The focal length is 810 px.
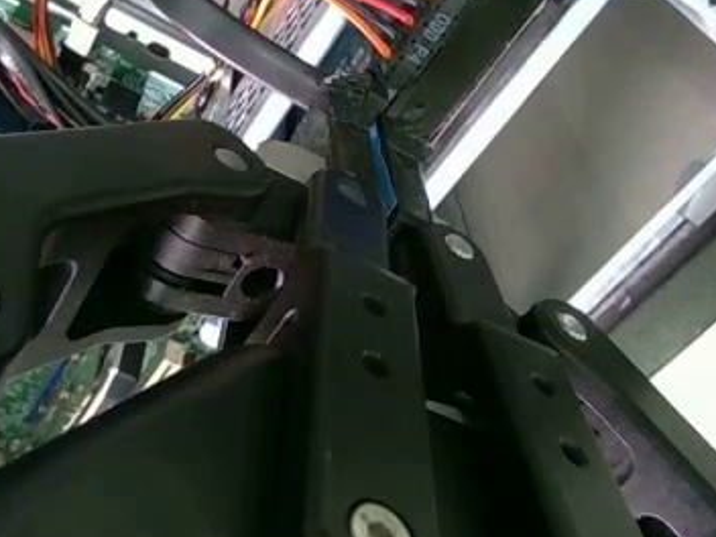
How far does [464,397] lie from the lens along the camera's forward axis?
9.9 centimetres

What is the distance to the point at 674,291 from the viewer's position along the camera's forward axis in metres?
0.177

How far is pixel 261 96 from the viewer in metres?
0.182

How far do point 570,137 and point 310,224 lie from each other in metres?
0.159

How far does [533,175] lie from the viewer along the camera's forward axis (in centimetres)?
26.0

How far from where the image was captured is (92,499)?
64 millimetres

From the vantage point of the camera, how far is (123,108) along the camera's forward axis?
303 mm

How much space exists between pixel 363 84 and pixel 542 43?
36 millimetres

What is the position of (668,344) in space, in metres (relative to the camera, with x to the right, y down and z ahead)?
(0.068, 0.016, 0.185)

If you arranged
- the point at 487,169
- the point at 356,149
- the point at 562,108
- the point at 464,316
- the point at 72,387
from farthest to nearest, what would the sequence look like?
1. the point at 72,387
2. the point at 487,169
3. the point at 562,108
4. the point at 356,149
5. the point at 464,316

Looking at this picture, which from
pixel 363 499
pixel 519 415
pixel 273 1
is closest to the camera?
pixel 363 499

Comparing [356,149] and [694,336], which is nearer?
[356,149]

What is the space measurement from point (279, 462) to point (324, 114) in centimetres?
8.8

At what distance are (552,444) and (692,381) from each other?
0.402 m

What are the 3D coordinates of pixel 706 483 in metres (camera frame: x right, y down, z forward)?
(0.041, 0.025, 0.101)

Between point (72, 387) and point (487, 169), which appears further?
point (72, 387)

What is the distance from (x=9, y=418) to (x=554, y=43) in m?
0.350

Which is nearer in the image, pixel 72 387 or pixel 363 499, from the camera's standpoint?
pixel 363 499

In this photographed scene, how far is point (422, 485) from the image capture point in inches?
2.89

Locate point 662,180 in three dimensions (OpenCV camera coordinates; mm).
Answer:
(74, -22, 203)

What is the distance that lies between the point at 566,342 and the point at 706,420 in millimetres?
394

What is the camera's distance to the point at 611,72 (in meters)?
0.243

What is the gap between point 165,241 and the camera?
0.107 meters
